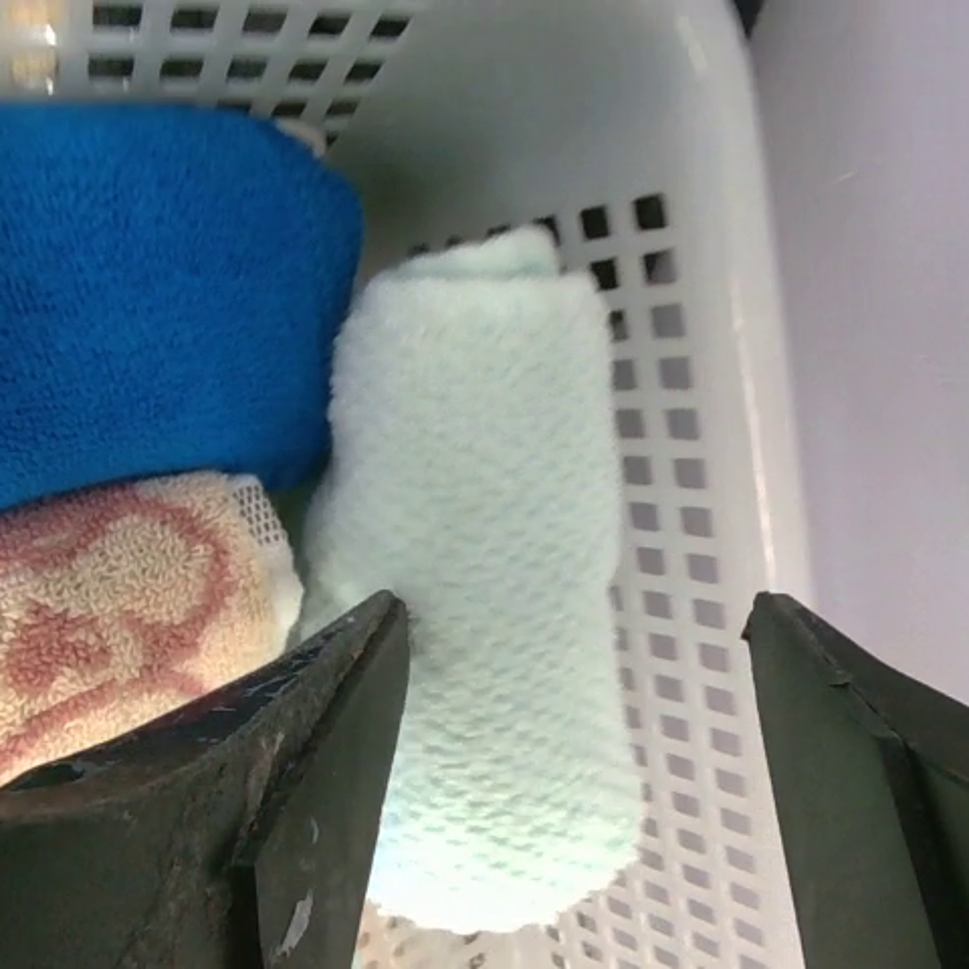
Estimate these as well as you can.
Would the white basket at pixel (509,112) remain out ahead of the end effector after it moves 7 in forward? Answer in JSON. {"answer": false}
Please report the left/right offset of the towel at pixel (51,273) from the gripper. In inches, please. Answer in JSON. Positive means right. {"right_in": -2.9}
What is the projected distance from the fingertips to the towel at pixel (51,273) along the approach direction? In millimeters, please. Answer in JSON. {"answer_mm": 22}
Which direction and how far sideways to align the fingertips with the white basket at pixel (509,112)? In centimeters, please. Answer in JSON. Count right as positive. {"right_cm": -1.5}
